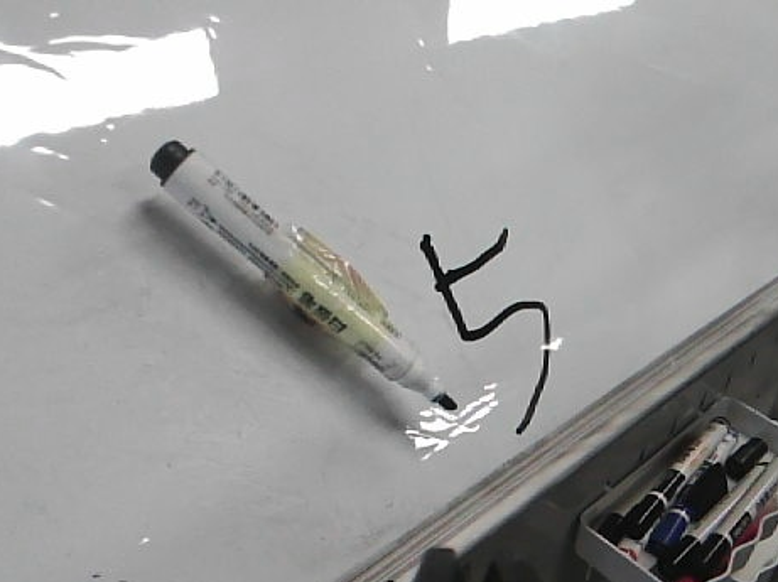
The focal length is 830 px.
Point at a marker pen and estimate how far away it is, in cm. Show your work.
Position in the image: (313, 277)
Opposite edges: (155, 153), (424, 368)
Apparent span = √((424 − 155)² + (368 − 153)²) = 344 px
True span ≈ 11.1 cm
Distance from the camera = focal length × true span ÷ apparent span = 830 × 11.1 ÷ 344 = 26.8 cm
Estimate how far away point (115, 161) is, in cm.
27.2
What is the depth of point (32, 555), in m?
0.23
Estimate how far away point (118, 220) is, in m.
0.27
